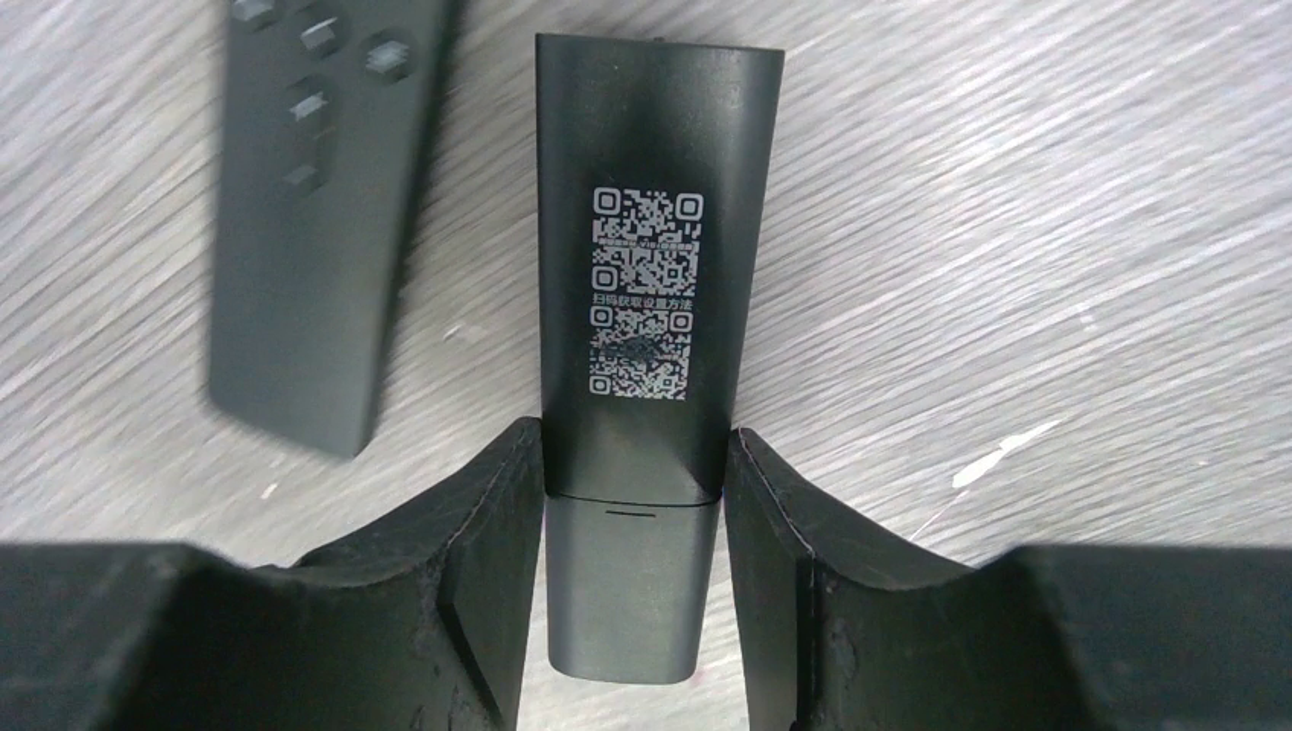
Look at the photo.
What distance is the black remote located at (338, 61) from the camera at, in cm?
That's 11.4 centimetres.
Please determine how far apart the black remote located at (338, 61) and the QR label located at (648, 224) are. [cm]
Somewhere around 6.1 centimetres.
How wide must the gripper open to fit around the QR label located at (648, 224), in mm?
Just about 18 millimetres.
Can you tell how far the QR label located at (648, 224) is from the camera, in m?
Depth: 0.113 metres.
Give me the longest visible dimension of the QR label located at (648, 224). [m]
About 0.039 metres, I think.
